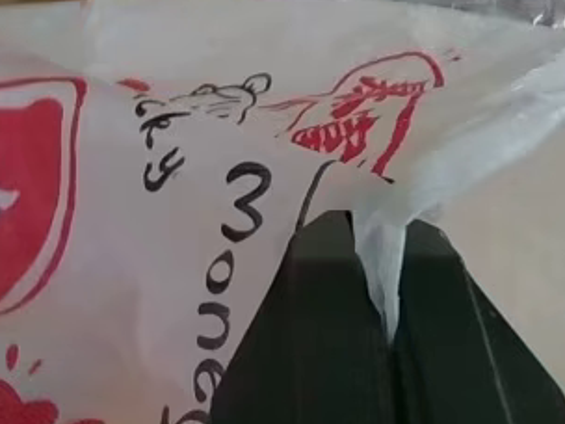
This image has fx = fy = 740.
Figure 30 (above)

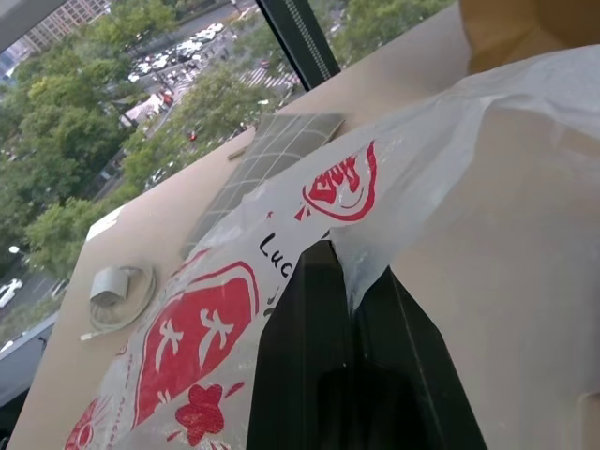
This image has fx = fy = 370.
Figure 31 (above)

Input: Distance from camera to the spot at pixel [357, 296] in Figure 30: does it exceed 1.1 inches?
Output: Yes
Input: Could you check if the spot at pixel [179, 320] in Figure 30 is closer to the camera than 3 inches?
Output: No
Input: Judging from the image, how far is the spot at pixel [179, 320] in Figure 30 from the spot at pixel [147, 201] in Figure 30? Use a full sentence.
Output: Measured point to point, the spot at pixel [179, 320] in Figure 30 and the spot at pixel [147, 201] in Figure 30 are 0.9 inches apart.
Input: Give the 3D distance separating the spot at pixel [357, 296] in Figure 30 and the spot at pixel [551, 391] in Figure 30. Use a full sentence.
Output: The distance of the spot at pixel [357, 296] in Figure 30 from the spot at pixel [551, 391] in Figure 30 is about 0.8 inches.
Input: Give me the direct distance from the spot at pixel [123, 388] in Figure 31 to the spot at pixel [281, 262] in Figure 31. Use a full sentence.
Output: The 3D distance between the spot at pixel [123, 388] in Figure 31 and the spot at pixel [281, 262] in Figure 31 comes to 3.3 inches.
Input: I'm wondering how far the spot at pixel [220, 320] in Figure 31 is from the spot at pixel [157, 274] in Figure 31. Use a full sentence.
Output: Measured point to point, the spot at pixel [157, 274] in Figure 31 and the spot at pixel [220, 320] in Figure 31 are 13.4 inches apart.
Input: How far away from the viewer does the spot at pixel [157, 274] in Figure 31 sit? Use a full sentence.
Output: The spot at pixel [157, 274] in Figure 31 lies at roughly 17.2 inches from the camera.
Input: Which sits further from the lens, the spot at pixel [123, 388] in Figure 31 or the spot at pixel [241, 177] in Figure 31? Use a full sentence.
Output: When the spot at pixel [241, 177] in Figure 31 and the spot at pixel [123, 388] in Figure 31 are compared by camera distance, the farther is the spot at pixel [241, 177] in Figure 31.
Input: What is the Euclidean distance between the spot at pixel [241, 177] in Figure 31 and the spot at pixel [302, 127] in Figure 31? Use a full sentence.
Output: distance from the spot at pixel [241, 177] in Figure 31 to the spot at pixel [302, 127] in Figure 31 is roughly 3.6 inches
